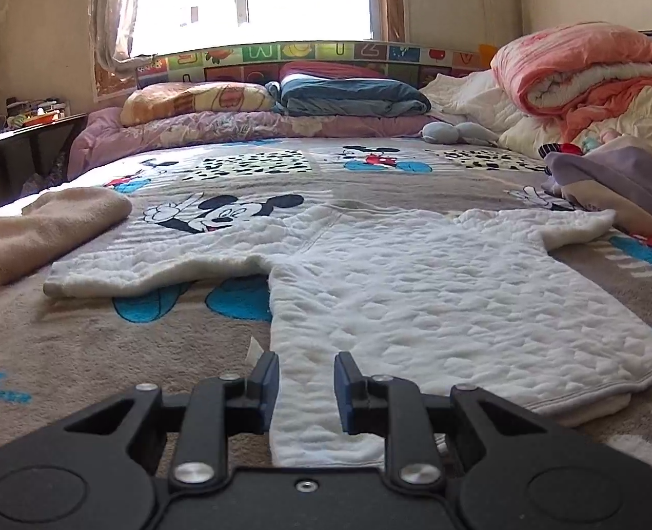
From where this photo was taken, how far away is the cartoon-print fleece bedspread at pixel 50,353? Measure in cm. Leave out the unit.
23.5

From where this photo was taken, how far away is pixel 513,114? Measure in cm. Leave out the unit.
124.0

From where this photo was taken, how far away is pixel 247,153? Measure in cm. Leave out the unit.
103.1

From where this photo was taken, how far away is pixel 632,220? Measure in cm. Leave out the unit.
47.3

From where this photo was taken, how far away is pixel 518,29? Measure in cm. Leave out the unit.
166.0

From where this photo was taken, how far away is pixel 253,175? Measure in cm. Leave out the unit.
74.7

